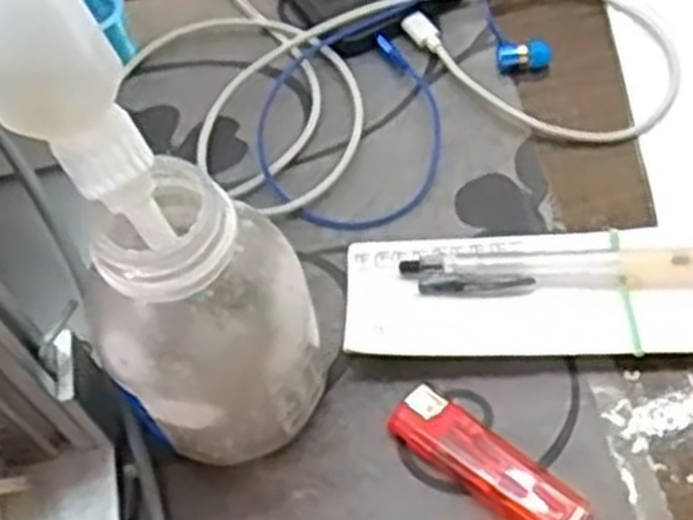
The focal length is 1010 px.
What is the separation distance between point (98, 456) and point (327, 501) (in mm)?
81

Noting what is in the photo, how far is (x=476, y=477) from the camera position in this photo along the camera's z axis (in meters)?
0.361

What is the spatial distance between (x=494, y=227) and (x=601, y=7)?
0.137 metres

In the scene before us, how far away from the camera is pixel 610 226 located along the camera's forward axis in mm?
409

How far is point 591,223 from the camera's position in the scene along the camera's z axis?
1.355 feet

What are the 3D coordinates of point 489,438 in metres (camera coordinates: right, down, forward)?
(0.053, 0.065, 0.370)

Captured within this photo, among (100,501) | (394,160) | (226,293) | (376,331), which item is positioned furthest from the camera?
(394,160)

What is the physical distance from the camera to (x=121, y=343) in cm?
30.9

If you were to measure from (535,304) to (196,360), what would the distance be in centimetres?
14.6

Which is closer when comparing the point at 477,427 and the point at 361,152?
the point at 477,427

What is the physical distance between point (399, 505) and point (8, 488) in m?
0.131

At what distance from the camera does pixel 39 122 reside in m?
0.267

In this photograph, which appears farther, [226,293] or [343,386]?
[343,386]

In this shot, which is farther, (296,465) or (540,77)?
(540,77)

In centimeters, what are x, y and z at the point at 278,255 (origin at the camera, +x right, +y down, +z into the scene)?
(-2.1, -0.1, 32.1)

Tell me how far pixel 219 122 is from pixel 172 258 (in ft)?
0.620

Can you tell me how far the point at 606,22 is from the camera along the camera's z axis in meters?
0.470

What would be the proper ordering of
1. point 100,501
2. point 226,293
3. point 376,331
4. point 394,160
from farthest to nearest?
point 394,160, point 376,331, point 100,501, point 226,293

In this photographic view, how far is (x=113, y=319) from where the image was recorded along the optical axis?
1.010 feet

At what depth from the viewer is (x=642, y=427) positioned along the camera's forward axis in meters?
0.372

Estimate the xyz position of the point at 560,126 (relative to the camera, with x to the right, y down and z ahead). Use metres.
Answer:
(0.096, -0.060, 0.442)

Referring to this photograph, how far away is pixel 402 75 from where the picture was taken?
464 millimetres
